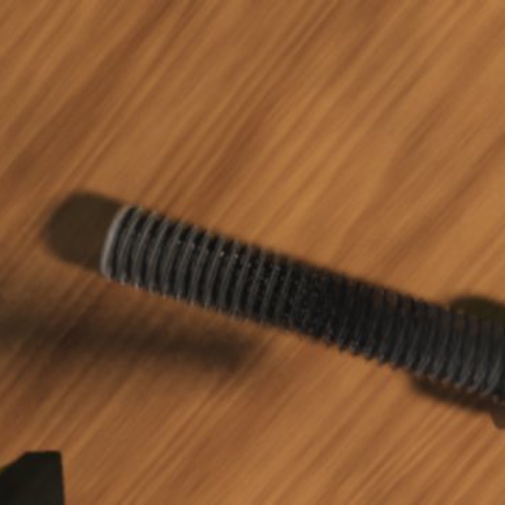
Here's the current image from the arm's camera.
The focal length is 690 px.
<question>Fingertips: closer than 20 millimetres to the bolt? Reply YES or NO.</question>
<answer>NO</answer>
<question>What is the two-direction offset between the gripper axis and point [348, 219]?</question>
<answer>right by 9 millimetres and up by 42 millimetres</answer>
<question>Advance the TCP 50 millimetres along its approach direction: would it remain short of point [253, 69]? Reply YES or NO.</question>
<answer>YES</answer>
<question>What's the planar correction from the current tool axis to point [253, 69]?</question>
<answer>left by 15 millimetres and up by 81 millimetres</answer>
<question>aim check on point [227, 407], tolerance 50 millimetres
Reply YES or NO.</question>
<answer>YES</answer>
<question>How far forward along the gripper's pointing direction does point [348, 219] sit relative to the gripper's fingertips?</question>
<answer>66 millimetres</answer>
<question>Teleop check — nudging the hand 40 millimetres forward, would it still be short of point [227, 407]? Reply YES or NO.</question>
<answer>YES</answer>
